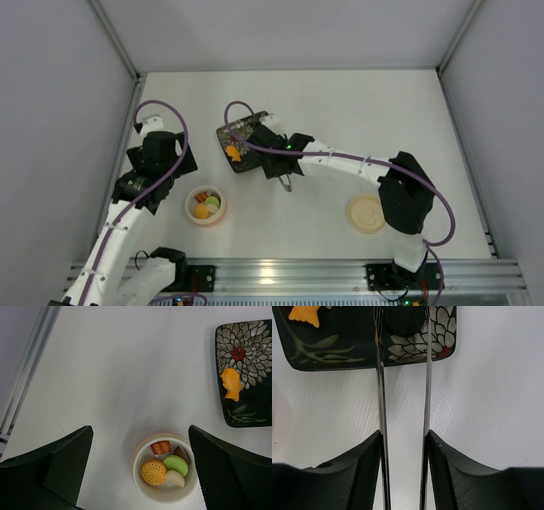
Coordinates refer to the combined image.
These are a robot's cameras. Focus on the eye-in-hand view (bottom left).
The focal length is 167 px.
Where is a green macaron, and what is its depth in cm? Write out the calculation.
Position in the image: (175, 463)
Opposite edges: (164, 459), (188, 469)
Apparent span = √((188 - 164)² + (469 - 459)²) = 26 px
True span ≈ 4.2 cm
Distance = focal length · true span / apparent span = 167 · 4.2 / 26 = 27.0 cm
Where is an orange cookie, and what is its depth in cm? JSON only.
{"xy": [153, 471], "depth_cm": 28.7}
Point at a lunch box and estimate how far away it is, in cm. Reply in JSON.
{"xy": [141, 474], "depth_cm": 29.6}
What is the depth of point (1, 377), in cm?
33.4
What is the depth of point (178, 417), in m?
0.323
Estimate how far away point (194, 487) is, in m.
0.268
